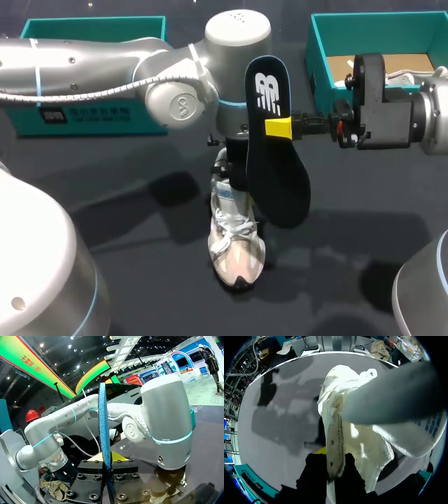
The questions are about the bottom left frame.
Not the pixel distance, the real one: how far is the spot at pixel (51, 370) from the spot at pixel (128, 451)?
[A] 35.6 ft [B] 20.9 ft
B
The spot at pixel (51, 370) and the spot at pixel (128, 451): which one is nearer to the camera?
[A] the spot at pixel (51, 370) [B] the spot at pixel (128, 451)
B
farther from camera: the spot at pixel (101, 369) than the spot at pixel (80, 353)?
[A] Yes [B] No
A
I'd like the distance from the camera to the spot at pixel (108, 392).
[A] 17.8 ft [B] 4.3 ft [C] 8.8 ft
C
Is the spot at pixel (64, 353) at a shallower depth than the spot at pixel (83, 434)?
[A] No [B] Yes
A
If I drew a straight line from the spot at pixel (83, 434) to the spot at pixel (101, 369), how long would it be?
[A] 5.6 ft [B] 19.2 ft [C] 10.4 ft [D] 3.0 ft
B
